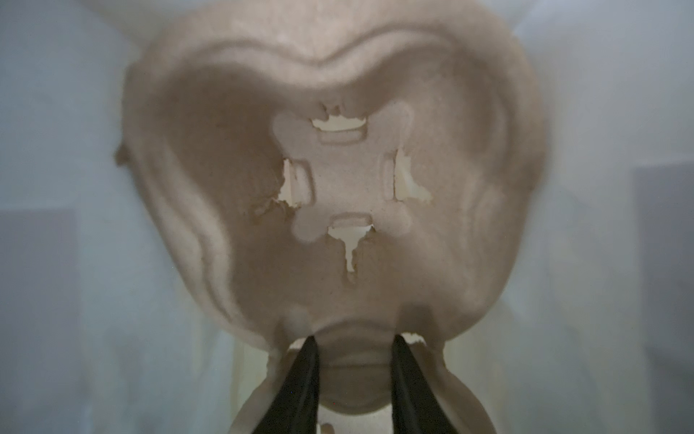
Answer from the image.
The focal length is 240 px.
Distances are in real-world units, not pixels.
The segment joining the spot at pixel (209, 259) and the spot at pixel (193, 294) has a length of 13 mm.
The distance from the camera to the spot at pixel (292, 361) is 82 mm.
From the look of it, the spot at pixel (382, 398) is 85 mm from the camera.
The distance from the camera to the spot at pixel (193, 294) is 81 mm.
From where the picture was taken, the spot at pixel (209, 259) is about 79 mm away.
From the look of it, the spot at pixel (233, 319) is 80 mm from the camera.
